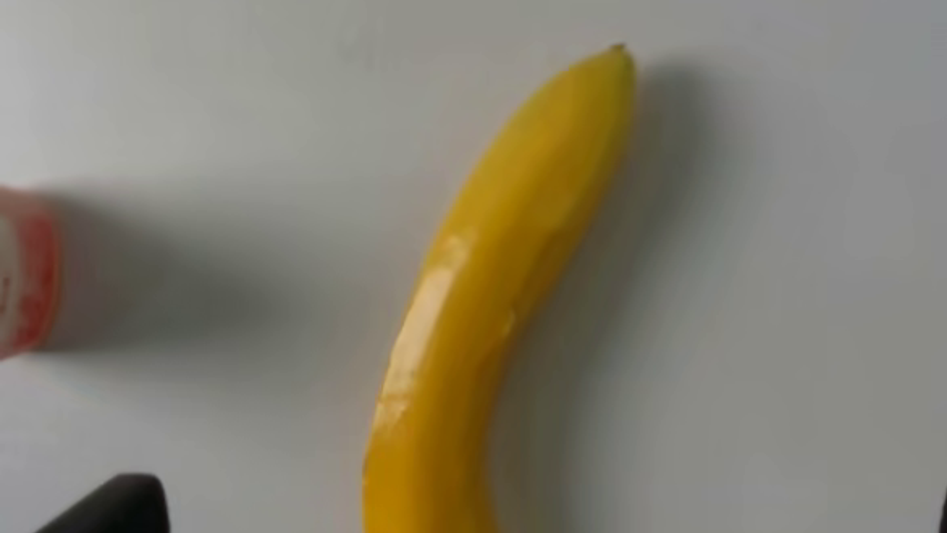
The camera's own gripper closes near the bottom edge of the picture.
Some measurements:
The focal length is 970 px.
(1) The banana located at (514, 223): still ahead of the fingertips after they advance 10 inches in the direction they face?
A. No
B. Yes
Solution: A.
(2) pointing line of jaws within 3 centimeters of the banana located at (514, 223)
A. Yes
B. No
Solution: A.
